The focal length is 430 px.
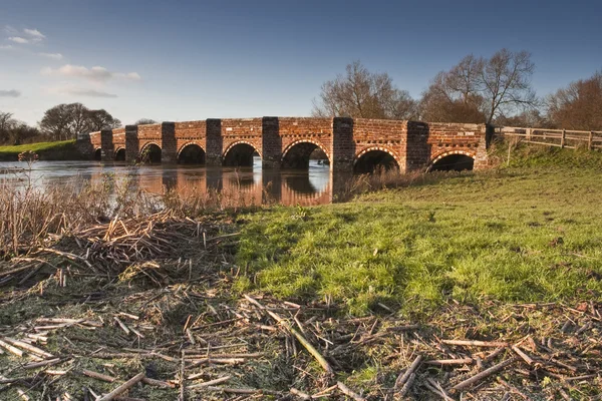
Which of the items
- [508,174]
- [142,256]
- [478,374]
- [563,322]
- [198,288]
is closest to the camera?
[478,374]

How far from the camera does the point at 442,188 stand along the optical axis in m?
13.0

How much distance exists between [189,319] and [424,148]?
752 inches

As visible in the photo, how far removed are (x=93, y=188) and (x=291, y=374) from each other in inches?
245

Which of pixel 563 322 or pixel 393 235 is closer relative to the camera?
pixel 563 322

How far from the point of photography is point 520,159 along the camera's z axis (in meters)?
17.6

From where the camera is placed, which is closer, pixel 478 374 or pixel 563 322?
pixel 478 374

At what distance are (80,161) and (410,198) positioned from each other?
38842 mm

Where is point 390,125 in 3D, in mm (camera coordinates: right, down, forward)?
(4588, -3819, 21844)

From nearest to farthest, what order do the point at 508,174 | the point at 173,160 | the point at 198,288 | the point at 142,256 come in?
the point at 198,288
the point at 142,256
the point at 508,174
the point at 173,160

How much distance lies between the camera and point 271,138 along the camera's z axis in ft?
90.9

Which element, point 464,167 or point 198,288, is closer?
point 198,288

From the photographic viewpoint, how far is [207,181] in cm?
2097

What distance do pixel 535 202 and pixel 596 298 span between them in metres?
6.85

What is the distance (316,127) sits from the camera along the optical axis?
2541 centimetres

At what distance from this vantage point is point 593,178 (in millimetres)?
13195

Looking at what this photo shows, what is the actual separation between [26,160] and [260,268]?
4277 mm

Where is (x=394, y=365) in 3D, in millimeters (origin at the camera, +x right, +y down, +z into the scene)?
(582, 1023, 2650)

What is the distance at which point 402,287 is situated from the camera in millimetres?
3840

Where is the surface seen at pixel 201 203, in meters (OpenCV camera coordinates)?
(-2.03, 0.05, 8.70)

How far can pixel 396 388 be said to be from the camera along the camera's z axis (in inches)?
94.7

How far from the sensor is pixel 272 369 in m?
2.62

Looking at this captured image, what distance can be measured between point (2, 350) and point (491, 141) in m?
19.7
